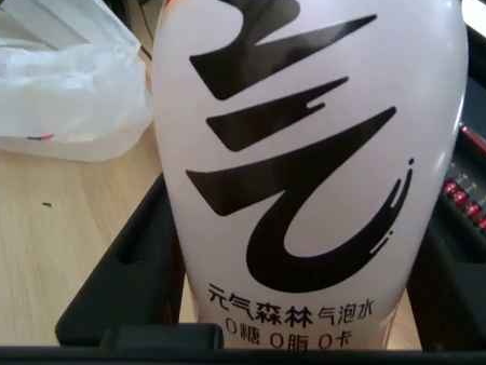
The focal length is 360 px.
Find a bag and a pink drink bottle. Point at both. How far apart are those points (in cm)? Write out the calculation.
Bag: at (18, 85), depth ≈ 19.4 cm
Pink drink bottle: at (309, 139), depth ≈ 6.3 cm
Offset across the image ≈ 14.9 cm
Depth offset = 19.4 - 6.3 = 13.1 cm
Distance = √(offset across the image² + depth offset²) = √(14.9² + 13.1²) = 19.8 cm
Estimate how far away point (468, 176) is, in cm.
166.1
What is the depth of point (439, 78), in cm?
6.3
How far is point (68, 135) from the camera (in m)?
0.235
